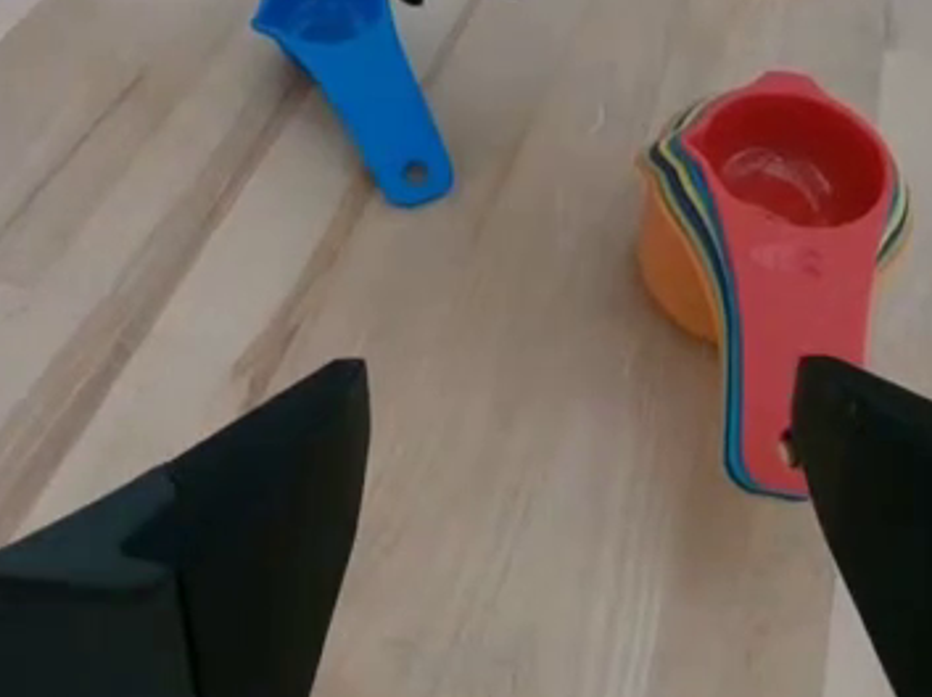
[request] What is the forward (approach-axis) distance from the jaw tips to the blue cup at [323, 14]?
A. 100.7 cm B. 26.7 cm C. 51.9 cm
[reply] B.
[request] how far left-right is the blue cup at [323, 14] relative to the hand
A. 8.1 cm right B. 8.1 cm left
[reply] B.
